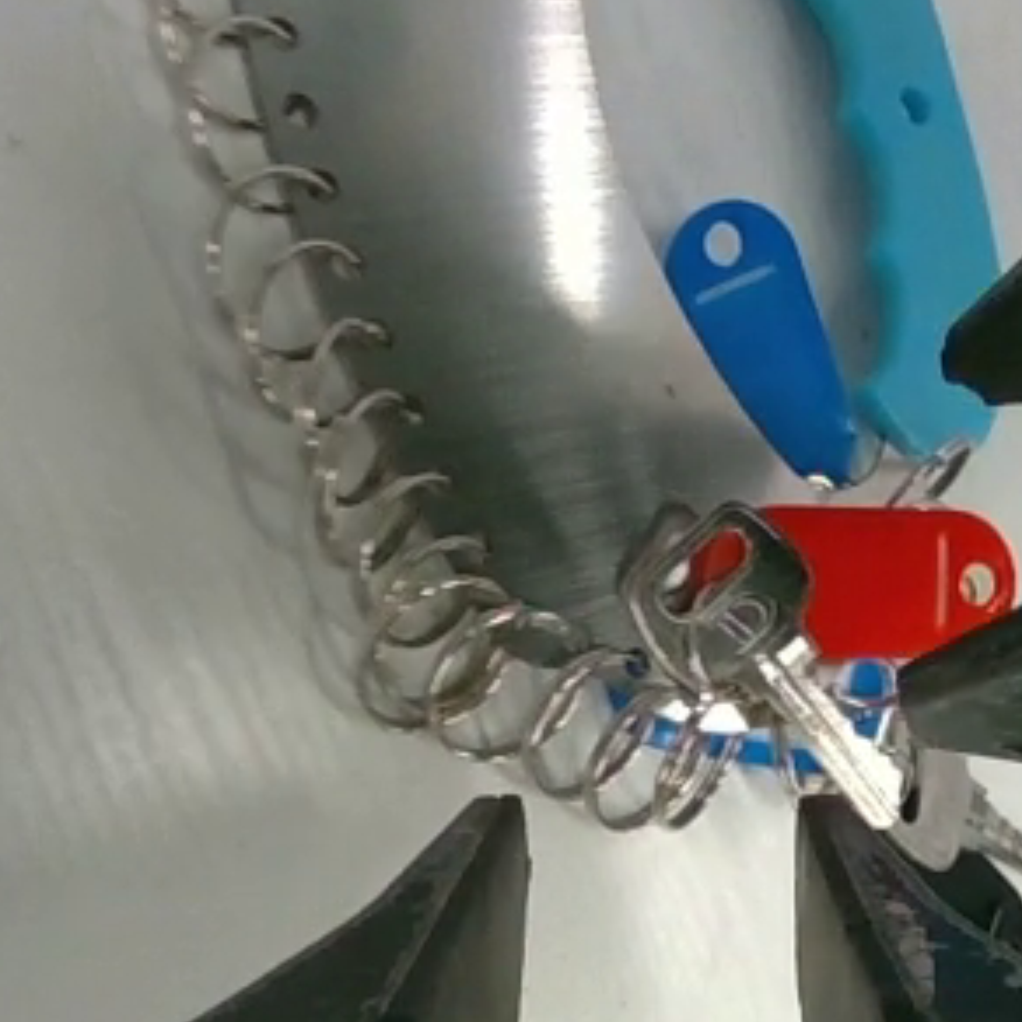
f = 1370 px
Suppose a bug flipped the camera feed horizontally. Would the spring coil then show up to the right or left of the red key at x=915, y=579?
Right
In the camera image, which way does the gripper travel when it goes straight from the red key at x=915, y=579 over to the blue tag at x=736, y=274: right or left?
Left
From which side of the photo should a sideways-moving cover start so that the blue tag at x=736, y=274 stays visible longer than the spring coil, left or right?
Left
